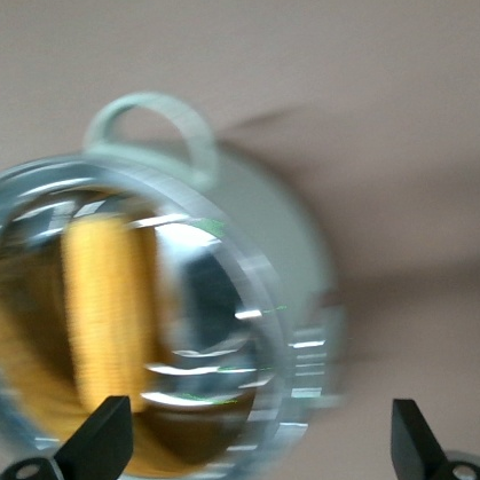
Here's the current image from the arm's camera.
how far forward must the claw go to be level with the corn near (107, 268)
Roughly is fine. 4 inches.
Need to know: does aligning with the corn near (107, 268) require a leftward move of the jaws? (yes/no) Yes.
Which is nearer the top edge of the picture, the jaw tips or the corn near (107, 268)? The corn near (107, 268).
